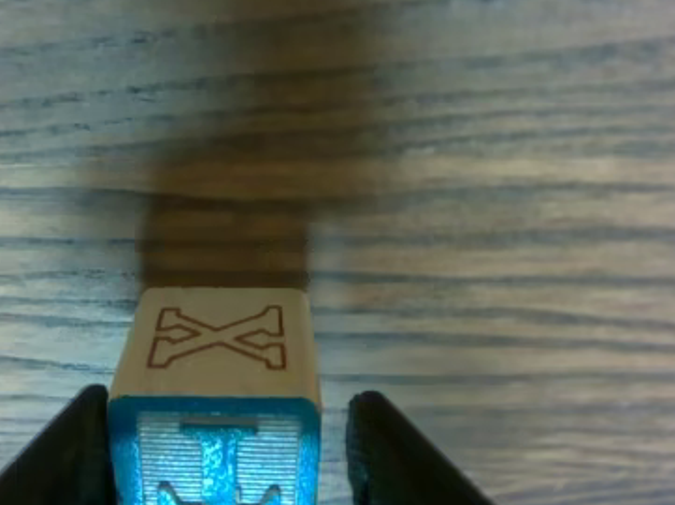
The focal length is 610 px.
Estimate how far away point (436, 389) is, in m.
0.116
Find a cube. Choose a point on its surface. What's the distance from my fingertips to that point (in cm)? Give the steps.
Where the fingertips would meet: pixel (247, 420), depth ~ 9.5 cm
Cube: pixel (214, 403), depth ~ 8.3 cm
Forward = object depth - fingertip depth = 8.3 - 9.5 = -1.2 cm
Right of the fingertips ~ -0.5 cm
Down from the fingertips ~ -0.7 cm
Distance = sqrt(forward**2 + right**2 + down**2) = sqrt((-1.2)**2 + (-0.5)**2 + (-0.7)**2) = 1.5 cm
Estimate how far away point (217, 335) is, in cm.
9.5
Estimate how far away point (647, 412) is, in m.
0.118
